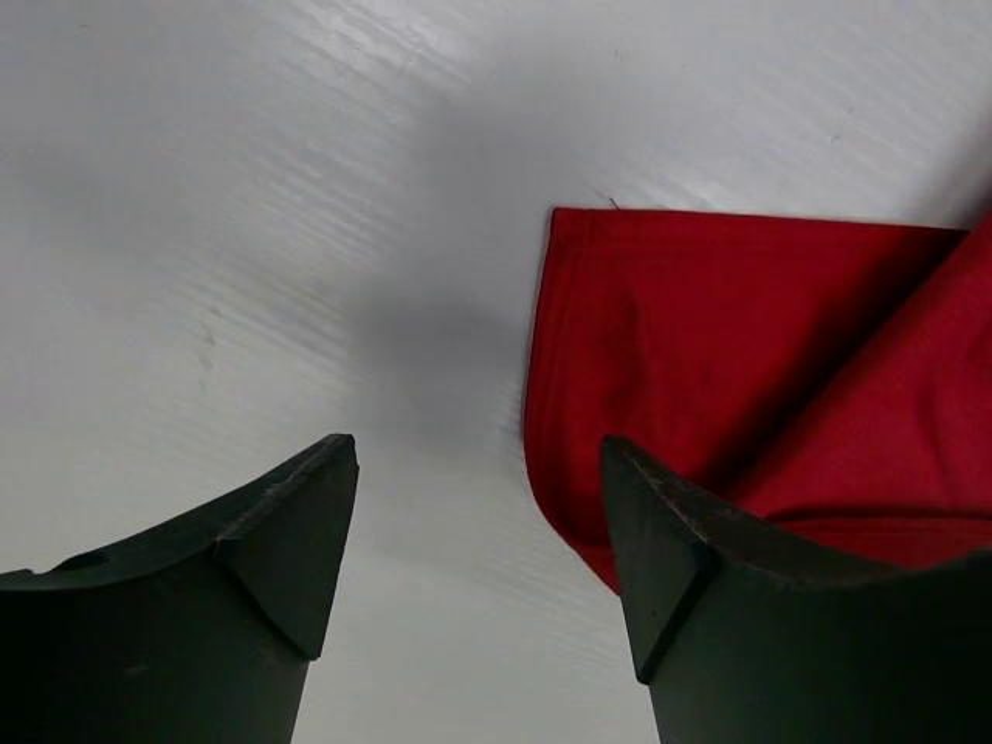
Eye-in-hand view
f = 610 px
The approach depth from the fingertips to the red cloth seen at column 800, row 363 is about 3 cm.
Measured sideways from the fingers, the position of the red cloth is 9 cm to the right.
